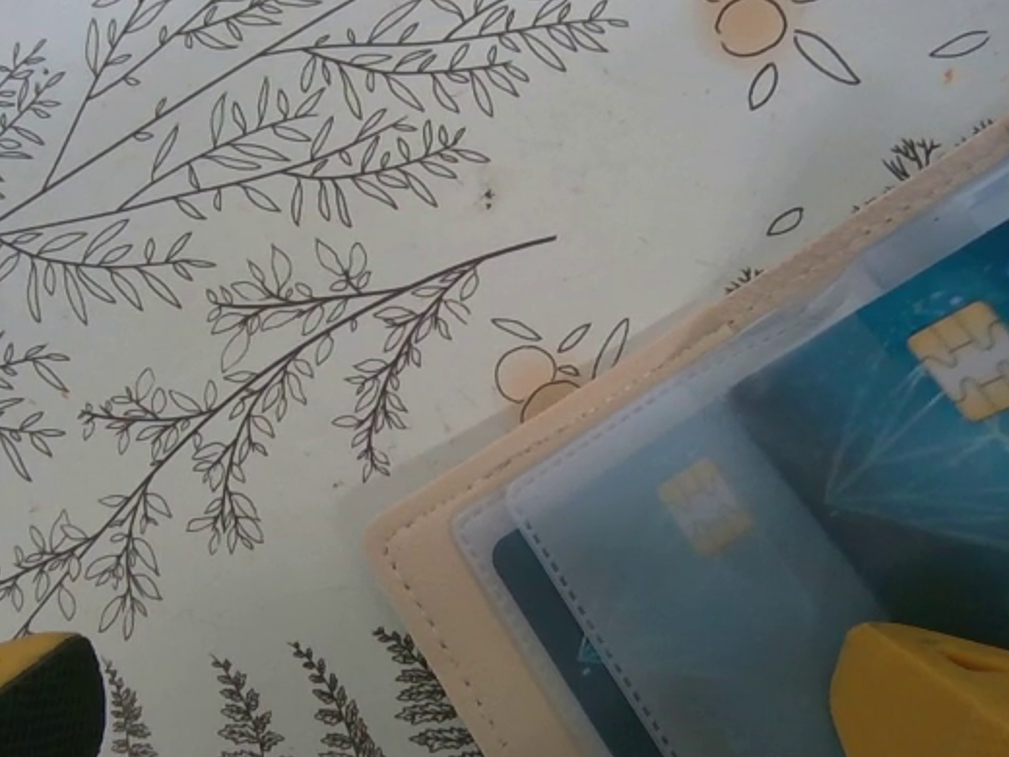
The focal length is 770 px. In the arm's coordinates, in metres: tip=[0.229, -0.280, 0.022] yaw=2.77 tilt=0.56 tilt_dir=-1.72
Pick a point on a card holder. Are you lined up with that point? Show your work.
Card holder: at (443, 600)
Going straight down, the gripper lands at: (479, 640)
Gap right in the picture ≈ -0.005 m
Gap up in the picture ≈ 0.005 m
Picture right, in the arm's axes = (cos(yaw), sin(yaw)) = (cos(2.77), sin(2.77)) = (-0.932, 0.363)
Picture up, in the arm's axes = (-sin(yaw), cos(yaw)) = (-0.363, -0.932)
Move = gap right × picture right + gap up × picture up = -0.005 × (-0.932, 0.363) + 0.005 × (-0.363, -0.932) = (0.003, -0.006) m
Goal = tip + move = (0.229, -0.280) + (0.003, -0.006) = (0.232, -0.286) m
Distance to move = √(0.003² + (-0.006)²) = 0.007 m
Lined up (within 0.02 m)? 0.007 < 0.02, so yes
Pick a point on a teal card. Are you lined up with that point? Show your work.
Teal card: at (934, 441)
Going straight down, the gripper lands at: (479, 640)
Gap right in the picture ≈ 0.057 m
Gap up in the picture ≈ 0.027 m
Picture right, in the arm's axes = (cos(yaw), sin(yaw)) = (cos(2.77), sin(2.77)) = (-0.932, 0.363)
Picture up, in the arm's axes = (-sin(yaw), cos(yaw)) = (-0.363, -0.932)
Move = gap right × picture right + gap up × picture up = 0.057 × (-0.932, 0.363) + 0.027 × (-0.363, -0.932) = (-0.063, -0.004) m
Goal = tip + move = (0.229, -0.280) + (-0.063, -0.004) = (0.166, -0.284) m
Distance to move = √((-0.063)² + (-0.004)²) = 0.063 m
Lined up (within 0.02 m)? 0.063 ≥ 0.02, so no
